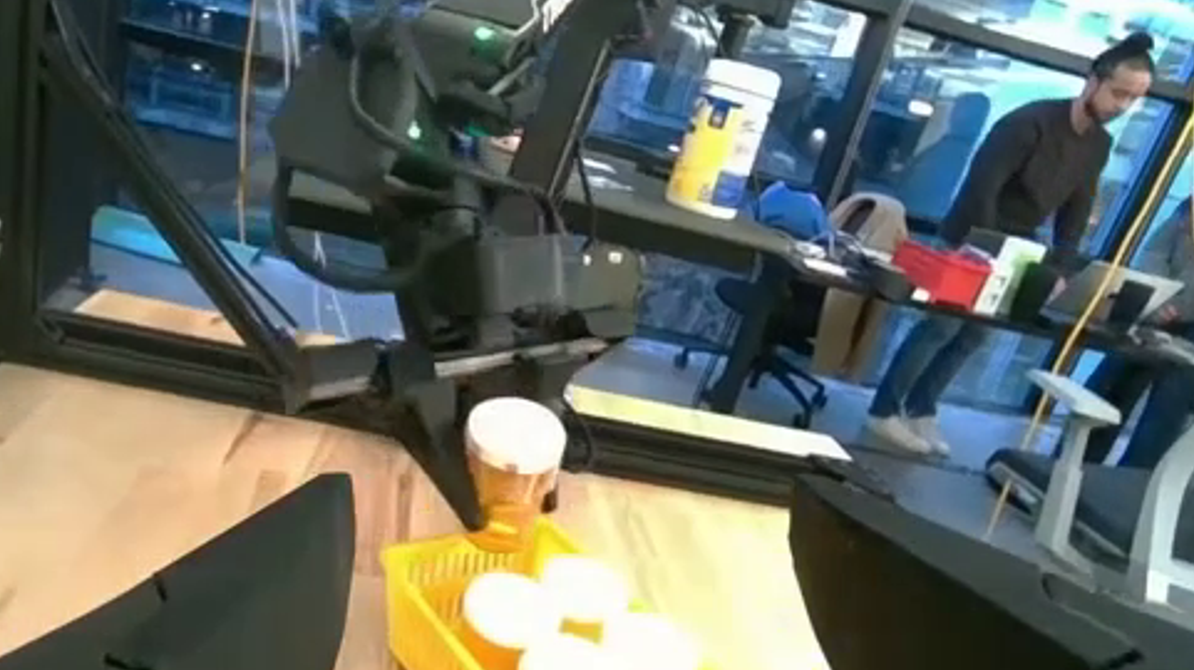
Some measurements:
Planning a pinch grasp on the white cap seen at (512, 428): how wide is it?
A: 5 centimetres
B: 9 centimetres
A
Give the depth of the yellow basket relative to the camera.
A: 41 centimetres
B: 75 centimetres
A
